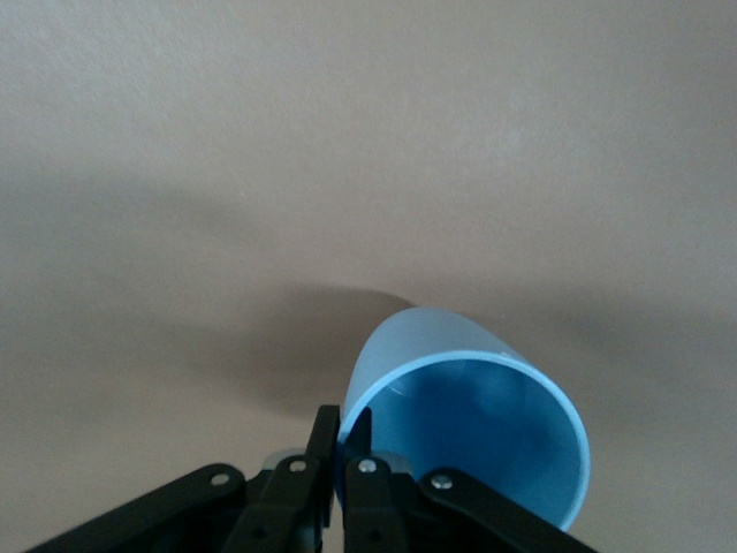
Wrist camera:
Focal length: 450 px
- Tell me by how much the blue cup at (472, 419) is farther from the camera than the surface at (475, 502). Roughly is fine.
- about 11 centimetres
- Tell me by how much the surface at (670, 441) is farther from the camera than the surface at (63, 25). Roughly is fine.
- about 7 centimetres
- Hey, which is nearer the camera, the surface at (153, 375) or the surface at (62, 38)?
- the surface at (62, 38)
